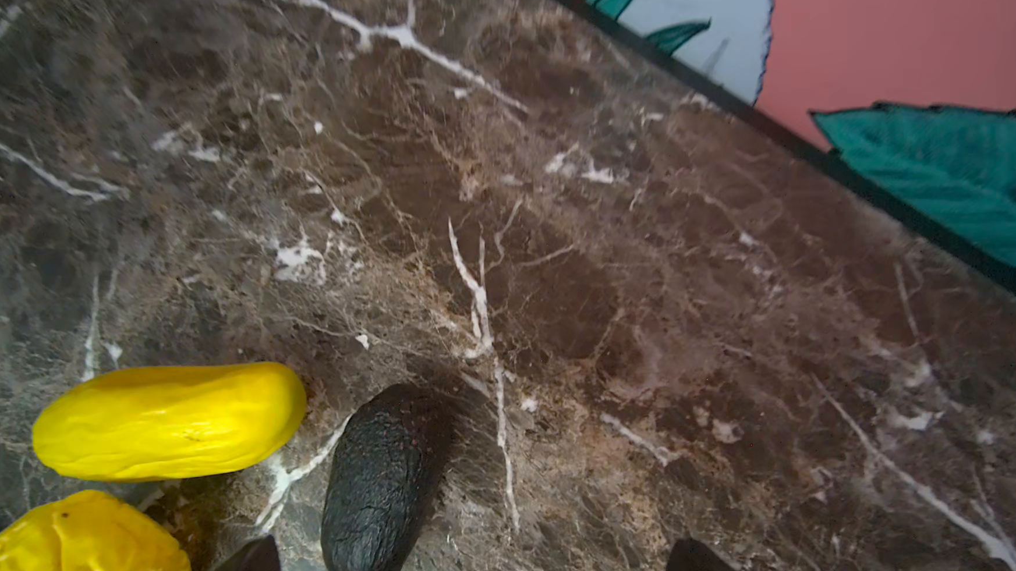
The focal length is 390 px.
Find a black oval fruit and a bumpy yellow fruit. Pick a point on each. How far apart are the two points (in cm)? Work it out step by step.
Black oval fruit: pixel (395, 444), depth ≈ 17.6 cm
Bumpy yellow fruit: pixel (158, 422), depth ≈ 16.8 cm
Offset across the image ≈ 10.1 cm
Depth offset = 17.6 - 16.8 = 0.8 cm
Straight-line distance = √(offset across the image² + depth offset²) = √(10.1² + 0.8²) = 10.1 cm
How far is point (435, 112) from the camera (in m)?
0.26
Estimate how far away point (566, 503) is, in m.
0.21
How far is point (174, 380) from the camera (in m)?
0.18
